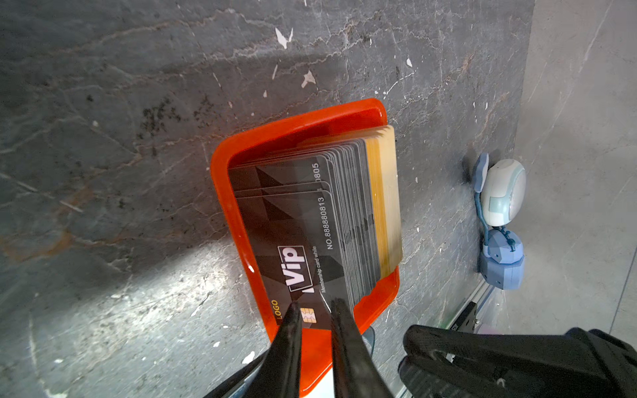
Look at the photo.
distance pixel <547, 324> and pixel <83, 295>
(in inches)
31.8 in or so.
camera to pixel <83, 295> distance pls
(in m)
Maybe 0.090 m.
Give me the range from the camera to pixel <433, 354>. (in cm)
I'd say 12.0 cm.
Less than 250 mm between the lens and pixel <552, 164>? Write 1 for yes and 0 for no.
0
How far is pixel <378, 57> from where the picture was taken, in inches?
I'd say 6.7 in.
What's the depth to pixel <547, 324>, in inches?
Estimated at 20.6 in.
